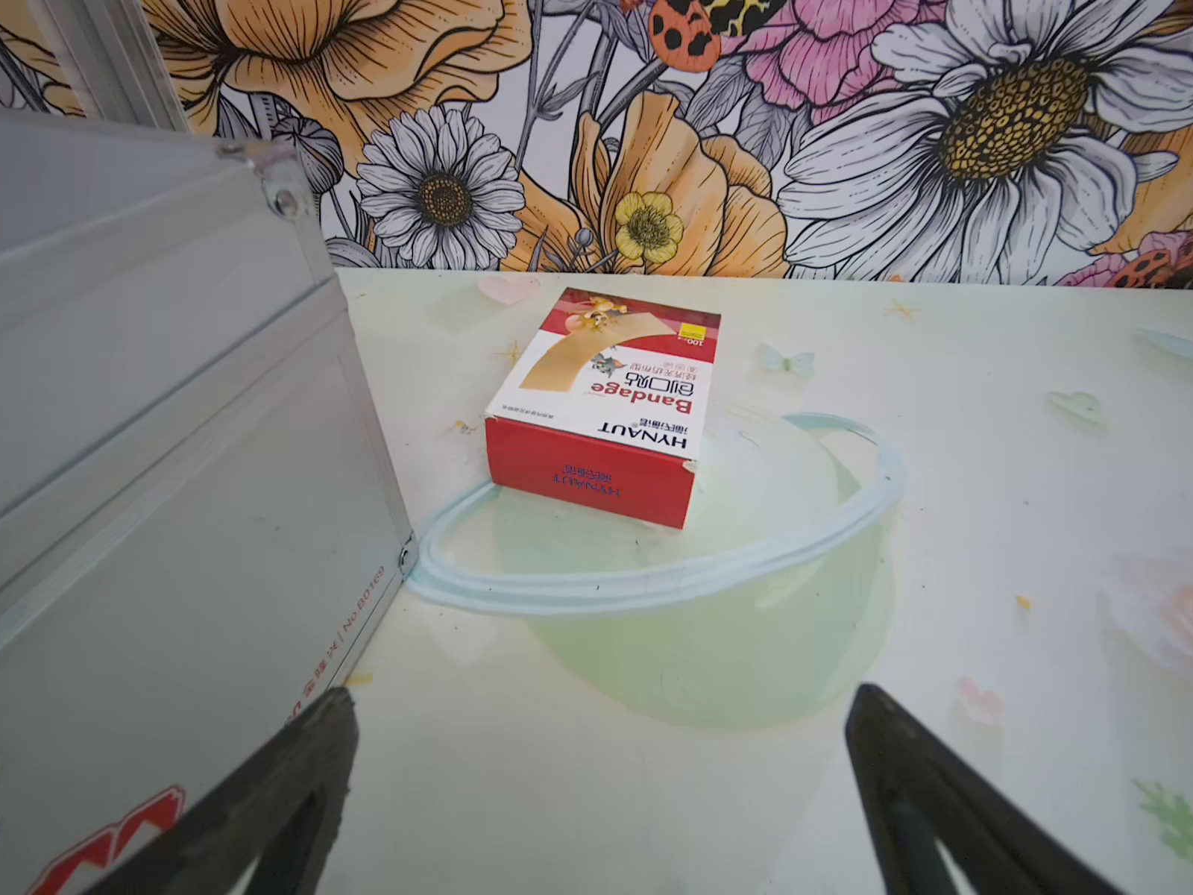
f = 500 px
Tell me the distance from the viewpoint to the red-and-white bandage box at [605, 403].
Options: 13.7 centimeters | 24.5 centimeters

24.5 centimeters

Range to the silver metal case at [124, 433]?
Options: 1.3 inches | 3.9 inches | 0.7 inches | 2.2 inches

3.9 inches

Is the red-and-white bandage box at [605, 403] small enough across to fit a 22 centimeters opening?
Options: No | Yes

Yes

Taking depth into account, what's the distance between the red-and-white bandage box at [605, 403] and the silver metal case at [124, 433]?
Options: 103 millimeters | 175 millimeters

175 millimeters

